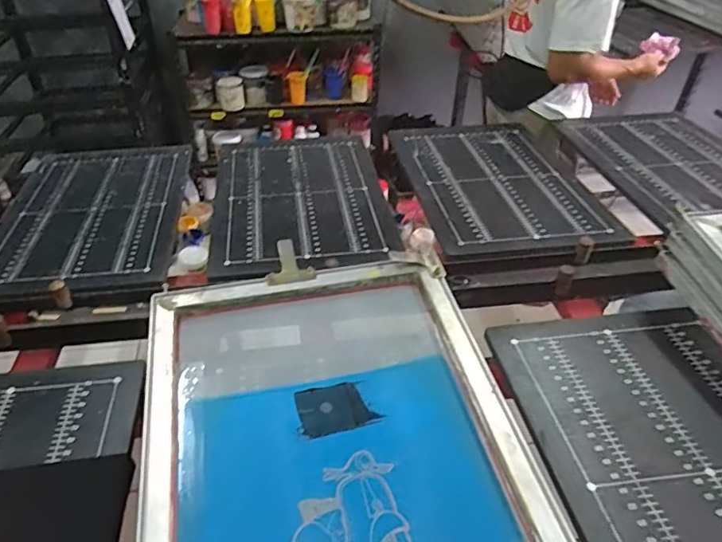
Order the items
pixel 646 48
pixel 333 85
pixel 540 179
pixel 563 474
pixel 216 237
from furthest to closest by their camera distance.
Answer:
pixel 333 85 → pixel 646 48 → pixel 540 179 → pixel 216 237 → pixel 563 474

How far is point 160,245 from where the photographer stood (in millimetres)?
1092

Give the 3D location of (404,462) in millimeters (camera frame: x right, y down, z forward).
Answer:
(54, 243, 666)

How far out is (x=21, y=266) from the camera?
1.052 m

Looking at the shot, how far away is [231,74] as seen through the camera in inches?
93.65

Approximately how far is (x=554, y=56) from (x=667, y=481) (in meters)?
1.171

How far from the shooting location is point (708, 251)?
845 millimetres

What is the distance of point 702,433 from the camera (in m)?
0.763

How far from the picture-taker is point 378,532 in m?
0.601

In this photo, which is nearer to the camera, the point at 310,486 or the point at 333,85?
the point at 310,486

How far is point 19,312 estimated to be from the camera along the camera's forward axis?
2.978 ft

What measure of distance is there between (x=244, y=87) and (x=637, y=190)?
1779 mm

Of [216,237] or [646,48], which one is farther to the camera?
[646,48]

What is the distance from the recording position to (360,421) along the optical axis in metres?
0.709

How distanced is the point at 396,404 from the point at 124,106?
196.6cm

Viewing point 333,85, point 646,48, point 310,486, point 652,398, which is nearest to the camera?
point 310,486

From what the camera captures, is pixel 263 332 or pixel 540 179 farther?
pixel 540 179

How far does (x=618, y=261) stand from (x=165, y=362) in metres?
0.839

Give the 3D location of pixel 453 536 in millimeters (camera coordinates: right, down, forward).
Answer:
(104, 302, 602)

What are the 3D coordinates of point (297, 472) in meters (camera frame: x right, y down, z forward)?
(-0.080, 0.251, 0.647)

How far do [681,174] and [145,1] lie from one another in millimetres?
2354

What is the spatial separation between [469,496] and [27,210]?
1.198 metres

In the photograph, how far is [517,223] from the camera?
1182 millimetres
